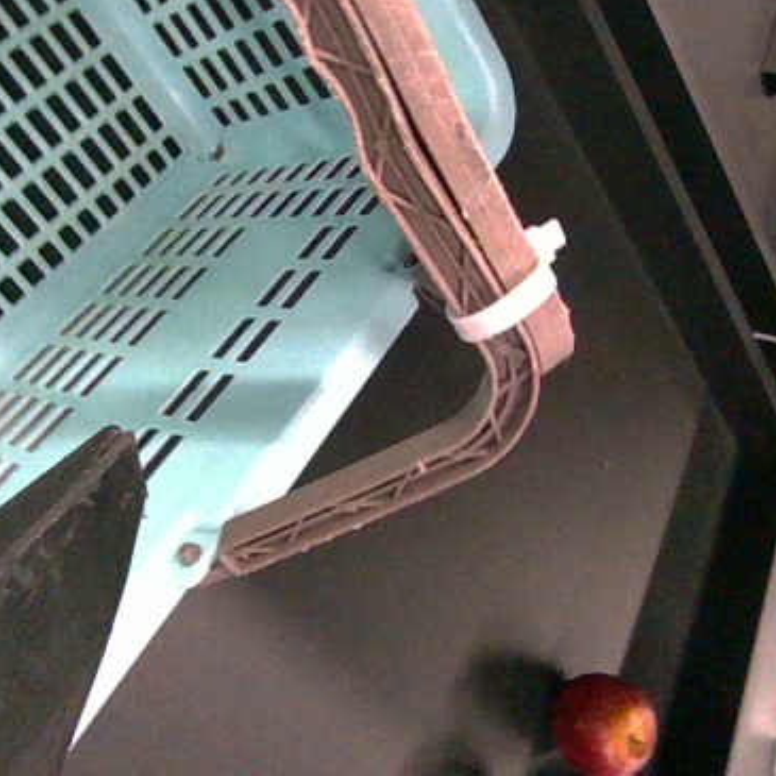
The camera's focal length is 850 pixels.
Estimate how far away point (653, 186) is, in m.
0.80
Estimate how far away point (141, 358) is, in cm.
36.2
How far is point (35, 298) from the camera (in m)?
0.42
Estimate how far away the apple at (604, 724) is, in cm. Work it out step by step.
Actual size: about 8.6 cm
Edge pixels: (551, 724), (658, 724)
Size in pixels = 658 - 551 = 107 px
Depth = focal length * actual size / size in pixels = 850 * 8.6 / 107 = 68.3 cm
